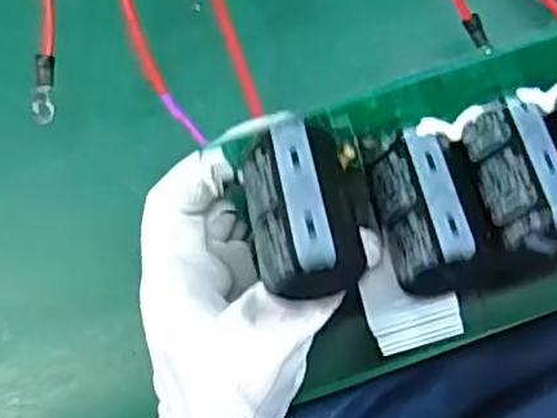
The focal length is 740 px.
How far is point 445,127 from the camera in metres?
0.270

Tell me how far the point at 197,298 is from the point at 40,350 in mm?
131

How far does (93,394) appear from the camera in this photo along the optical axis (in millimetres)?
373

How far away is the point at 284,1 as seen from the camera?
1.185ft

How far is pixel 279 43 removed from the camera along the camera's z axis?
14.16 inches

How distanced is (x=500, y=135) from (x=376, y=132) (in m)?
0.045

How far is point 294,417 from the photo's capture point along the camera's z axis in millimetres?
527

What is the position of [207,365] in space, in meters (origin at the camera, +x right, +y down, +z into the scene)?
(-0.027, 0.061, 0.287)

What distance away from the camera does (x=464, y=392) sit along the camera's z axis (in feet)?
1.504

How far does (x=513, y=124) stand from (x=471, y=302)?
0.346 ft

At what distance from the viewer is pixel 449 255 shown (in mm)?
240

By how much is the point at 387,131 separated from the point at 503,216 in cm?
5.5

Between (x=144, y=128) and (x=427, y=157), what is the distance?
17.1 centimetres

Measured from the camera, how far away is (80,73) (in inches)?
14.95

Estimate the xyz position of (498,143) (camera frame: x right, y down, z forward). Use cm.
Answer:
(7.7, -2.3, 25.5)

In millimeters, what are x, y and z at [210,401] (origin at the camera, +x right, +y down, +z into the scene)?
(-27, 76, 289)

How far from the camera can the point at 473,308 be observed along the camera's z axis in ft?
1.091

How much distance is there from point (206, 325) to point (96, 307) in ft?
0.361
